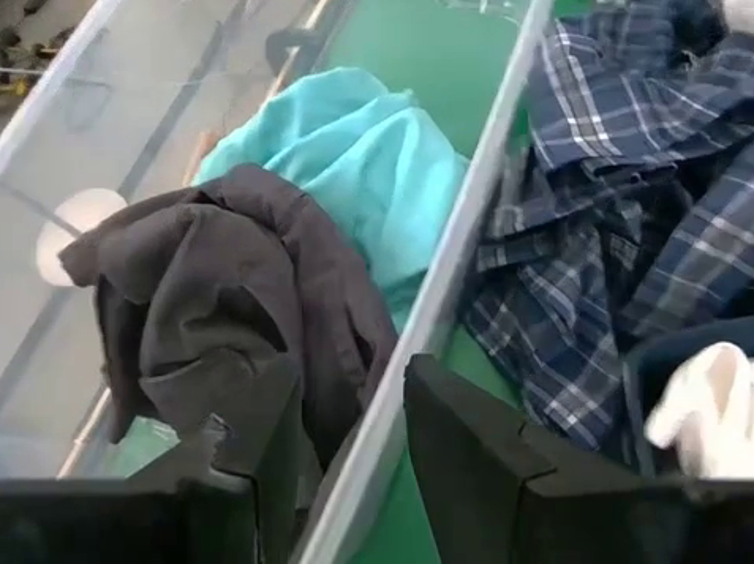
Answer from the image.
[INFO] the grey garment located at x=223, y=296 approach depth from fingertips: 18.8 centimetres
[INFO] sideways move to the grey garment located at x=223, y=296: Left: 6.0 centimetres
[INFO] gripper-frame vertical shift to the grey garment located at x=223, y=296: Down: 5.6 centimetres
